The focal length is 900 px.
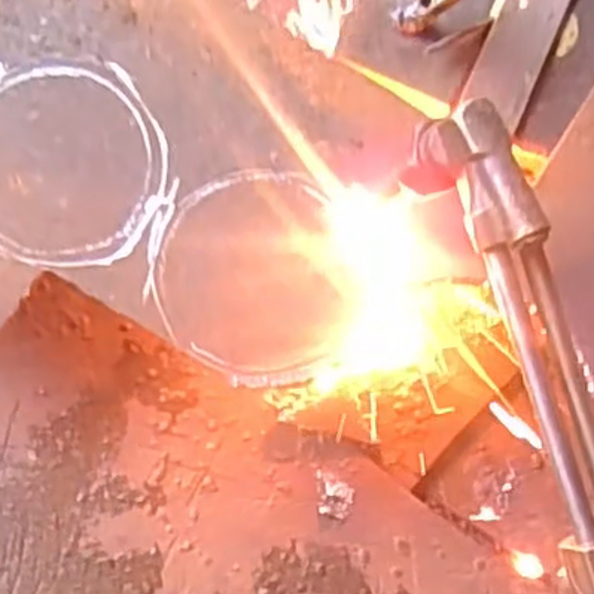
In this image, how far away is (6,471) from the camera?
1.387ft

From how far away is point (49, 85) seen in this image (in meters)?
0.403

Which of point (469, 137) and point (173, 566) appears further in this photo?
point (173, 566)

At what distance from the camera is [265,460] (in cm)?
43.5

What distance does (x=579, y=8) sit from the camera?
433 mm

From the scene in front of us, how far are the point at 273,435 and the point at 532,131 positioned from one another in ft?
0.606

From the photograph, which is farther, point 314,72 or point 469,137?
point 314,72

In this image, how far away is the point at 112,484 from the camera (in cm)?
42.6

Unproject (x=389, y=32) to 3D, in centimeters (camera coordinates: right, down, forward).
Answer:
(4.1, -11.7, 41.9)

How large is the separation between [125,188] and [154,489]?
14.2cm

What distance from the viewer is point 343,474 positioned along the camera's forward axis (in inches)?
17.18

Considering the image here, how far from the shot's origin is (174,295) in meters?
0.393

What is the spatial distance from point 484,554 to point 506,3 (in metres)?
0.257

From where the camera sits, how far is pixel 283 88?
405 millimetres

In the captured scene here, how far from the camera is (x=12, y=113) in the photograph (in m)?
0.401

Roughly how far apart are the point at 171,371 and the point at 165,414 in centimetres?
2.1

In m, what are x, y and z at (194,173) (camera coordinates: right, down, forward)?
(-0.045, -0.053, 0.401)

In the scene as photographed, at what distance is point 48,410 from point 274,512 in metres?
0.120

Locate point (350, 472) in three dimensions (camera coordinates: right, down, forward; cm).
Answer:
(2.6, 8.6, 43.7)
